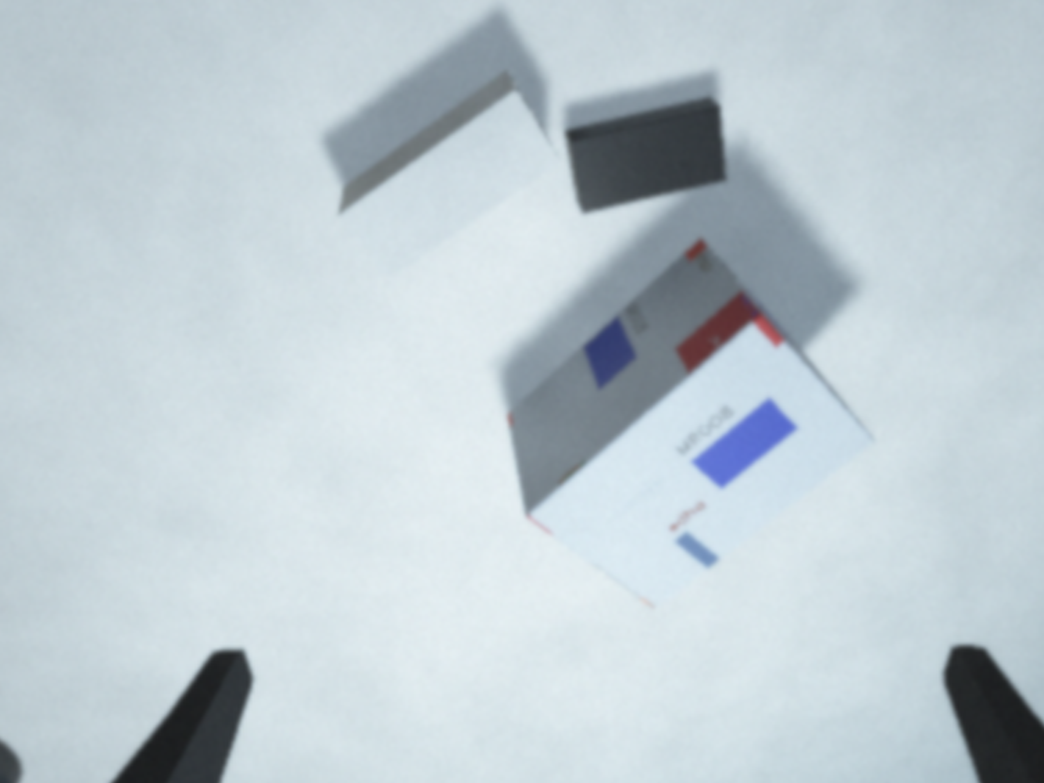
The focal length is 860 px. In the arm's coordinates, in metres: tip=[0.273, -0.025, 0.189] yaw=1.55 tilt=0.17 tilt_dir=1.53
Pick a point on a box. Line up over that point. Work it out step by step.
Box: pixel (678, 431)
Spot straight below the gripper: (477, 166)
Error right in the picture ~ 0.077 m
Error up in the picture ~ -0.106 m
Picture right, in the arm's axes = (cos(yaw), sin(yaw)) = (cos(1.55), sin(1.55)) = (0.021, 1.000)
Picture up, in the arm's axes = (-sin(yaw), cos(yaw)) = (-1.000, 0.021)
Move = error right * picture right + error up * picture up = 0.077 * (0.021, 1.000) + (-0.106) * (-1.000, 0.021) = (0.108, 0.075) m
Target = tip + move = (0.273, -0.025) + (0.108, 0.075) = (0.381, 0.050) m
Distance to move = sqrt(0.108**2 + 0.075**2) = 0.131 m
Lined up already (within 0.02 m)? 0.131 >= 0.02, so no
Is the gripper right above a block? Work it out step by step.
Block: pixel (448, 176)
Spot straight below the gripper: (477, 166)
Error right in the picture ~ -0.012 m
Error up in the picture ~ -0.003 m
Picture right, in the arm's axes = (cos(yaw), sin(yaw)) = (cos(1.55), sin(1.55)) = (0.021, 1.000)
Picture up, in the arm's axes = (-sin(yaw), cos(yaw)) = (-1.000, 0.021)
Move = error right * picture right + error up * picture up = -0.012 * (0.021, 1.000) + (-0.003) * (-1.000, 0.021) = (0.003, -0.012) m
Target = tip + move = (0.273, -0.025) + (0.003, -0.012) = (0.276, -0.037) m
Distance to move = sqrt(0.003**2 + (-0.012)**2) = 0.012 m
Lined up (within 0.02 m)? 0.012 < 0.02, so yes
